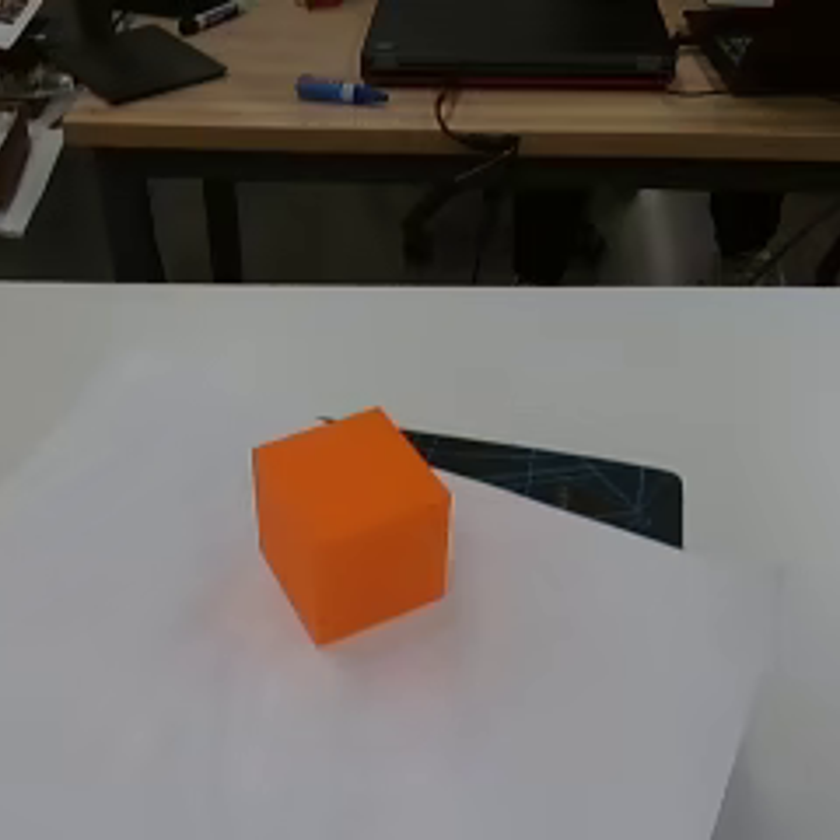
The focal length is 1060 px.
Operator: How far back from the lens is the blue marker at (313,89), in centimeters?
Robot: 125.1 cm
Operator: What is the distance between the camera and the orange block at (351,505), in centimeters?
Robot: 33.9 cm
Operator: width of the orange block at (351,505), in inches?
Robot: 2.7 in
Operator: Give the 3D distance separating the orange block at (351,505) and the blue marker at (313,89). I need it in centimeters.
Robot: 100.2 cm
